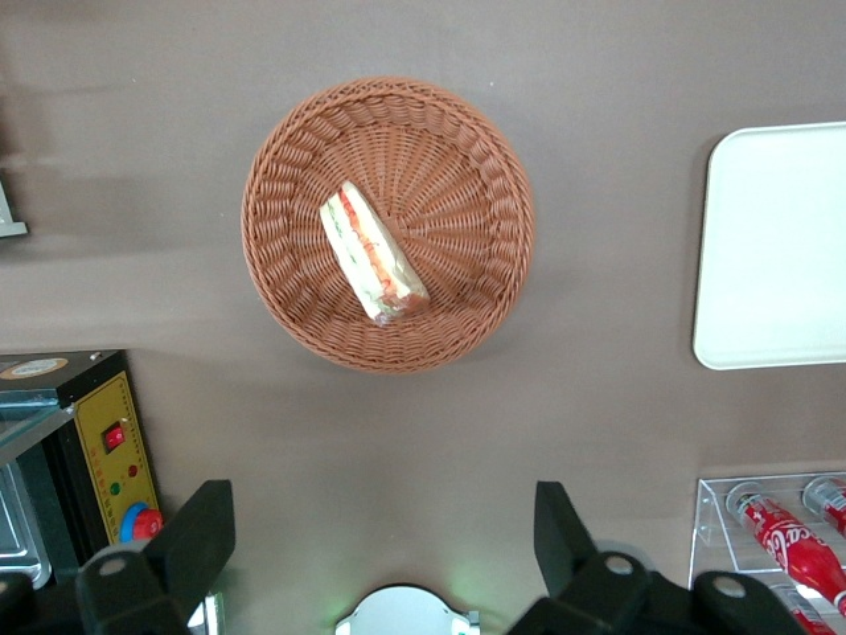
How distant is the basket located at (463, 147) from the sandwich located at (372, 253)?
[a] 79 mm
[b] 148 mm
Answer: [b] 148 mm
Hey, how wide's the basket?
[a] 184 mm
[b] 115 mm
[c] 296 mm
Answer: [c] 296 mm
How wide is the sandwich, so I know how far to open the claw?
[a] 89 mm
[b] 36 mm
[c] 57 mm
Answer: [c] 57 mm
